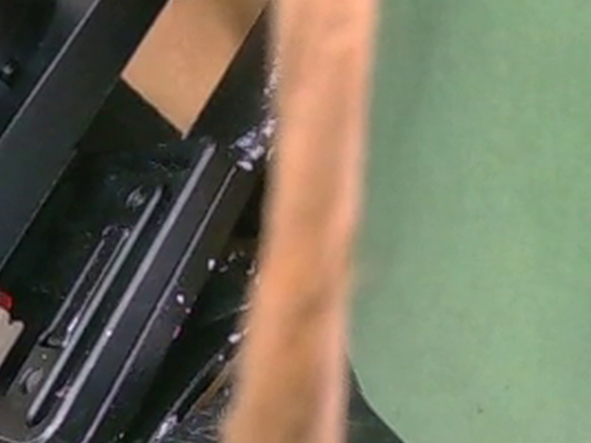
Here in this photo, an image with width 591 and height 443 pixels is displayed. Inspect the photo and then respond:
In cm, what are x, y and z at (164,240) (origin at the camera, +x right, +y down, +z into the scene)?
(-1.8, 0.3, 12.2)

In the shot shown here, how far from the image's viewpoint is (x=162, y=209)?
0.416 ft

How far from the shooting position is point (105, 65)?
14.3cm

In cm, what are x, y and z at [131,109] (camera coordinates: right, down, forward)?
(-3.0, -2.1, 16.2)

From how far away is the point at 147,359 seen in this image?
0.394ft

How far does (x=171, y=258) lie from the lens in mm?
123

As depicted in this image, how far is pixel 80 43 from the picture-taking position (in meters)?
0.140

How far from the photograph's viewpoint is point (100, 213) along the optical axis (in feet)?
0.451

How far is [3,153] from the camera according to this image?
12.9 cm

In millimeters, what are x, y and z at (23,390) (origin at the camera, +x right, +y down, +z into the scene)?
(-38, 23, 121)

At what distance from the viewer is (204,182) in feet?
0.417

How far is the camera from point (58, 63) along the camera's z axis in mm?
137
